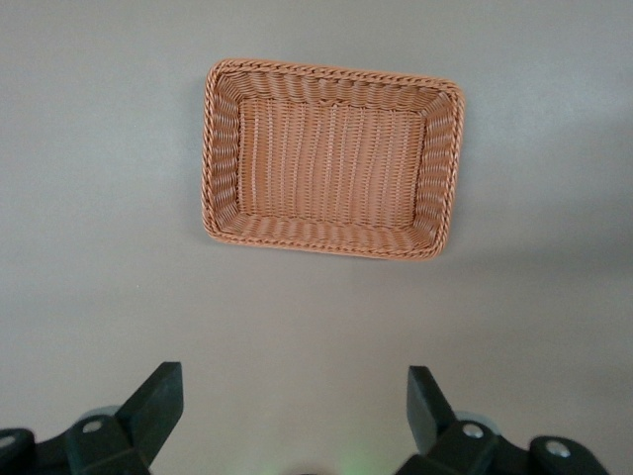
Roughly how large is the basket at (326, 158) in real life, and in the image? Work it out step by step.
Physical span: about 30.7 cm
Edge pixels: (204, 147), (455, 172)
Span in pixels = sqrt((455 - 204)^2 + (172 - 147)^2) = 252 px
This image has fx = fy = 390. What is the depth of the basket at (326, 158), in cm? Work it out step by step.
Distance from the camera = focal length * physical span / span in pixels = 390 * 30.7 / 252 = 47.5 cm
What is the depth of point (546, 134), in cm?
51.3
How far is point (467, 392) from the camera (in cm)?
58.0
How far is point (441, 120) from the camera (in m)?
0.470
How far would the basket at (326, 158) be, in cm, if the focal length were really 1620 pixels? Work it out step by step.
Distance from the camera = focal length * physical span / span in pixels = 1620 * 30.7 / 252 = 197.4 cm
